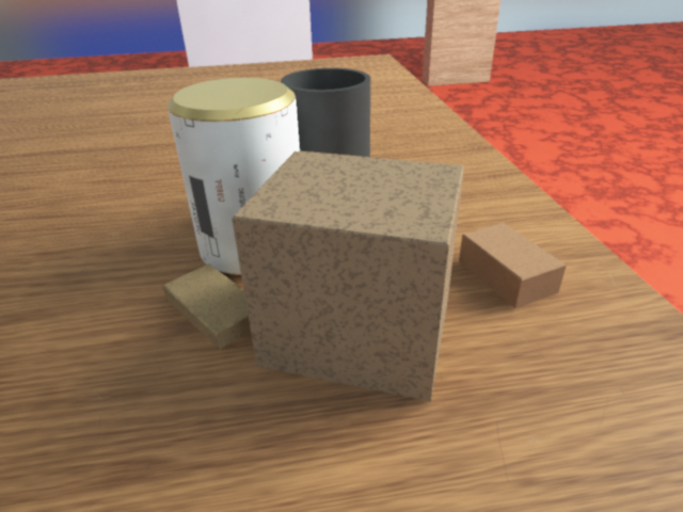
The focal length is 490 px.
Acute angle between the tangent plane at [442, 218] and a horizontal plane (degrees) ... 0 degrees
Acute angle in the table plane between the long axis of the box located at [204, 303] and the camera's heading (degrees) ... 42 degrees
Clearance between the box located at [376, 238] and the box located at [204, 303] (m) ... 0.008 m
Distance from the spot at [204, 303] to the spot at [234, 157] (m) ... 0.084 m
